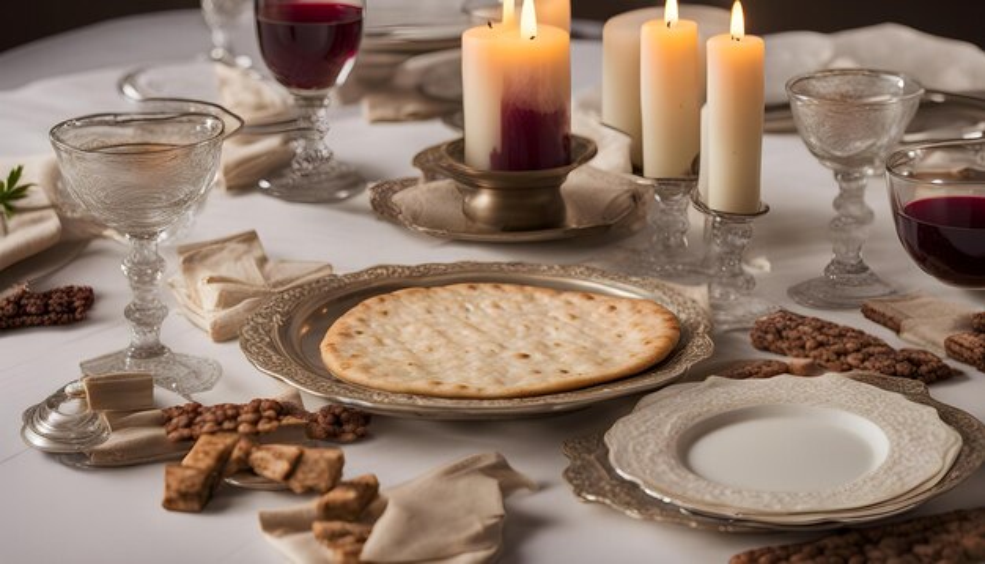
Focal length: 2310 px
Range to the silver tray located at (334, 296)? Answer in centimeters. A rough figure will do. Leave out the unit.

152

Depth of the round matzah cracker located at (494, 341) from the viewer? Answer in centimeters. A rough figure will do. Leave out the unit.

143

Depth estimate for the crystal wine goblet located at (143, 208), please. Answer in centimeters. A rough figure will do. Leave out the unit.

143

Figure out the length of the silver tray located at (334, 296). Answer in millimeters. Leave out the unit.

295

